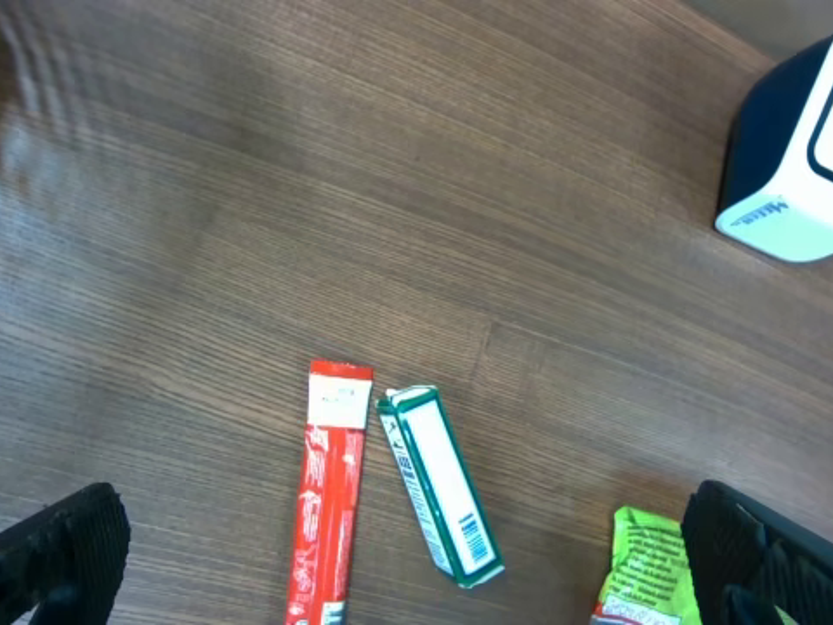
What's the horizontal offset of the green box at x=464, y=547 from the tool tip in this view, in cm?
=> Right 2.7 cm.
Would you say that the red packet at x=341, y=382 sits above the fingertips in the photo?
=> Yes.
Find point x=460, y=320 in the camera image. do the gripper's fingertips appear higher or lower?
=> Lower.
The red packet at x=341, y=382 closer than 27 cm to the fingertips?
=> Yes.
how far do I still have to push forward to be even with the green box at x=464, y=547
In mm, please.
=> Roughly 120 mm.
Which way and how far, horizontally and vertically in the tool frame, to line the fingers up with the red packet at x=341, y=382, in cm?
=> Left 3.4 cm, then down 8.7 cm.
